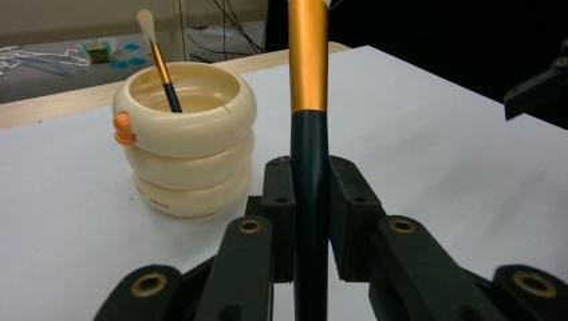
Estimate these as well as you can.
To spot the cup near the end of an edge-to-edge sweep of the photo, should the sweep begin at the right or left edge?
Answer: Right
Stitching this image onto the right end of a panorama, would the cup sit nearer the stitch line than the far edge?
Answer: Yes
